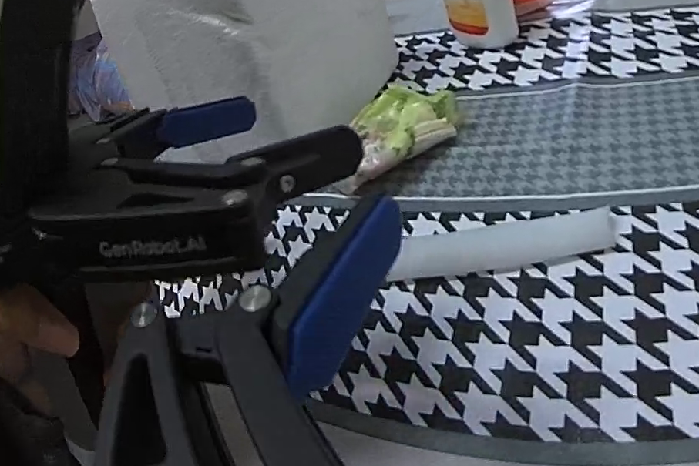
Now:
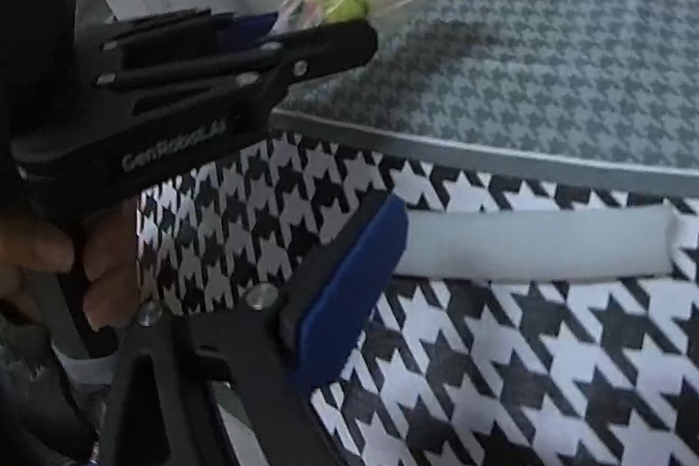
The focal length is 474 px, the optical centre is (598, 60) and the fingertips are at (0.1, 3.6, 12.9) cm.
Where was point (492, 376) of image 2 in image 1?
[500, 330]
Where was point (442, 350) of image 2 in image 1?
[462, 321]
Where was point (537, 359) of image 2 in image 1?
[531, 313]
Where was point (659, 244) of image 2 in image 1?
[605, 232]
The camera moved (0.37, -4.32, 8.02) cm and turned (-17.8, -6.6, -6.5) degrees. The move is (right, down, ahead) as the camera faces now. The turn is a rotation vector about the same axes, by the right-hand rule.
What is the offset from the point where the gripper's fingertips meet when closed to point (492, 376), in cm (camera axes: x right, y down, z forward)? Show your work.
Same point in image 1: (500, 330)
Lens distortion: too large to triangulate
Depth by eye ≈ 11.2 cm
Right of the camera ≈ -3.1 cm
Down from the camera ≈ 9.1 cm
From the fingertips = (right, down, depth) - fingertips = (-3.1, 9.1, 11.2) - (0.1, 3.6, 12.9) = (-3.2, 5.5, -1.7) cm
Would closing now pinch that exact spot? no
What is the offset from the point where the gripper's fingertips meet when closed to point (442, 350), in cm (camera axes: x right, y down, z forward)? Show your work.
Same point in image 1: (462, 321)
Lens distortion: significant, but it mostly cancels in the depth
Corrected for the turn = (462, 321) rotated by (17.8, 6.6, 6.5) degrees = (513, 137)
Disparity in y = 137 - 350 = -213 px
Pixels from centre = 137 - 60 = 77 px
Depth = (focal length × move down - pixels from centre × move ahead) / disparity = (474 × (-4.32) - 77 × 8.02) / (-213) = (-2047.68 - 617.54) / (-213) = -2665.22 / (-213) = 12.5 cm
Right of the camera ≈ -5.0 cm
Down from the camera ≈ 9.3 cm
From the fingertips = (right, down, depth) - fingertips = (-5.0, 9.3, 12.5) - (0.1, 3.6, 12.9) = (-5.1, 5.7, -0.4) cm
Would closing now pinch that exact spot? no
